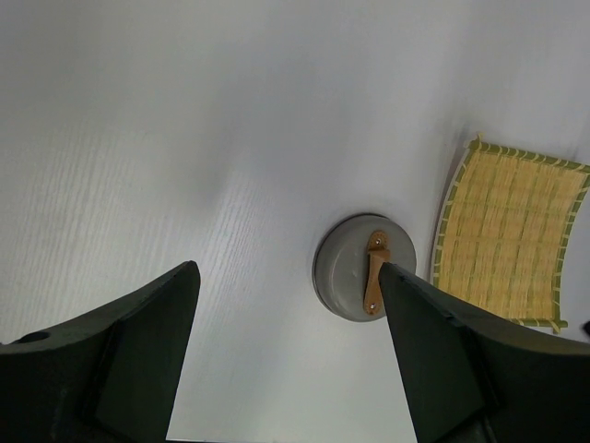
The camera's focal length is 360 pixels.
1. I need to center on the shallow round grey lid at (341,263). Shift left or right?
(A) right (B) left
A
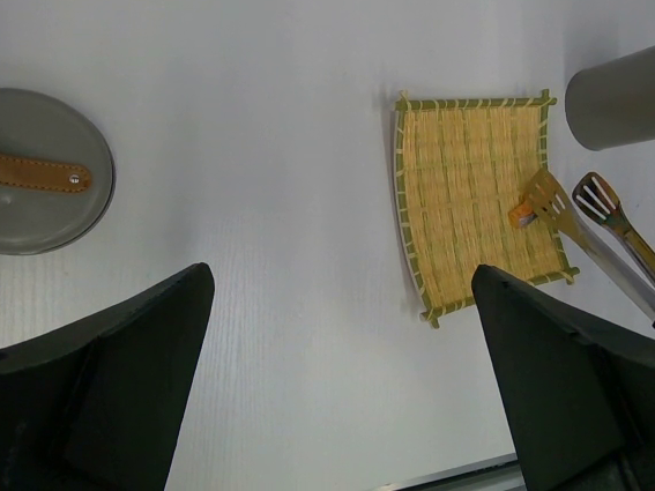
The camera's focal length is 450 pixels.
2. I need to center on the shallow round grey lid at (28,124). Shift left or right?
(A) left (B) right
A
